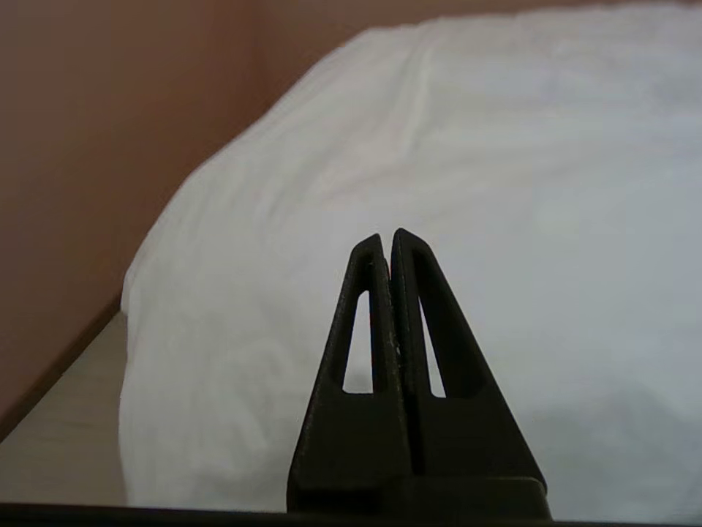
[request] Estimate the real-world distance between the spot at 346,210 and the spot at 47,244.
[reply] That's roughly 1067 mm.
[request] Report the depth value at the spot at 47,244.
[reply] The camera is 1161 mm from the spot at 47,244.
[request] depth from camera for the spot at 280,443
[reply] Estimated at 349 mm.
[request] Order the spot at 23,52 and the spot at 346,210 by distance to the camera: which is closest?
[reply] The spot at 346,210 is nearer.
[request] What distance separates the spot at 224,27 from the camera?
[reply] 1879 mm from the camera.
